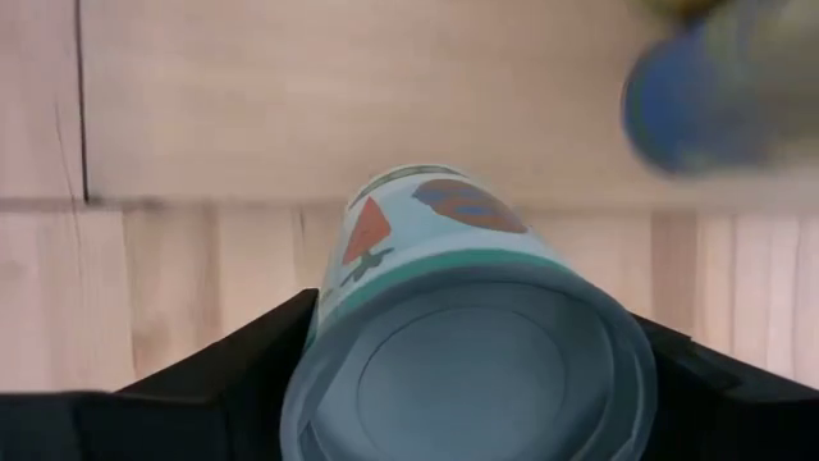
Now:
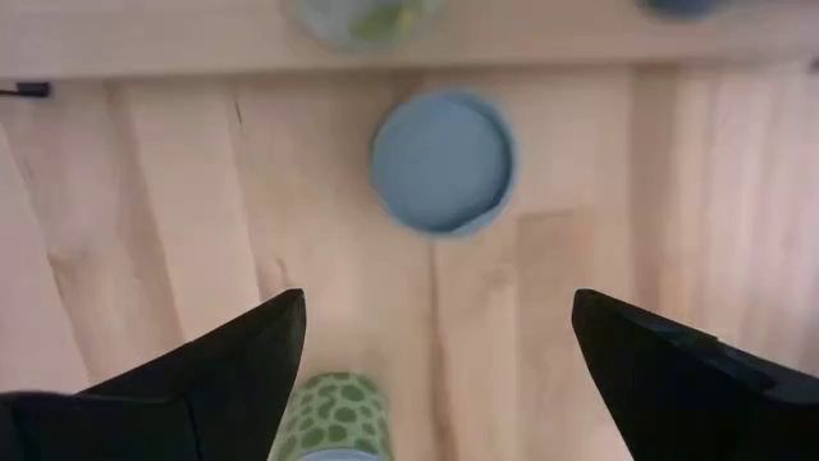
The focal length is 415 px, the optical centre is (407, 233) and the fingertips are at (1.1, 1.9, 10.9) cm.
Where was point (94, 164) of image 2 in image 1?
[182, 262]
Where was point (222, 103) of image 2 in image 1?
[290, 218]
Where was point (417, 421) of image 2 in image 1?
out of view
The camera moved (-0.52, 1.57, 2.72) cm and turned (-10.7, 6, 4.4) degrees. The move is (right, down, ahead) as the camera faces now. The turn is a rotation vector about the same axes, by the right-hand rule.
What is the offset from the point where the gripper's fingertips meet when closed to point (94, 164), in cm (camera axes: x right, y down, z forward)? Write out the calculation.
Match in image 1: (182, 262)
Lens distortion: small
Without the rotation = (182, 262) rotated by (10.7, -6, -4.4) degrees = (122, 204)
Disparity in y = 204 − 164 = 40 px
Pixels from centre = 204 − 233 = -29 px
Depth = (focal length × move down − pixels from centre × move ahead) / disparity = (415 × 1.57 − (-29) × 2.72) / 40 = (651.55 − (-78.88)) / 40 = 730.43 / 40 = 18.3 cm
Right of the camera ≈ -14.0 cm
Down from the camera ≈ -3.1 cm
Offset = (right, down, depth) − fingertips = (-14.0, -3.1, 18.3) − (1.1, 1.9, 10.9) = (-15.1, -5.0, 7.4) cm
Between the fingers? no
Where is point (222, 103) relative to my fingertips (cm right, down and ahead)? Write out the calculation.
Match in image 1: (290, 218)
Lens distortion: small
Without the rotation = (290, 218) rotated by (10.7, -6, -4.4) degrees = (234, 148)
Disparity in y = 148 − 103 = 45 px
Pixels from centre = 148 − 233 = -85 px
Depth = (focal length × move down − pixels from centre × move ahead) / disparity = (415 × 1.57 − (-85) × 2.72) / 45 = (651.55 − (-231.2)) / 45 = 882.75 / 45 = 19.6 cm
Right of the camera = (x − centre x) × depth / focal length = (222 − 407) × 19.6 / 415 = -8.7 cm
Down from the camera = (y − centre y) × depth / focal length = (103 − 233) × 19.6 / 415 = -6.1 cm
Offset = (right, down, depth) − fingertips = (-8.7, -6.1, 19.6) − (1.1, 1.9, 10.9) = (-9.8, -8.0, 8.7) cm
Between the fingers? no
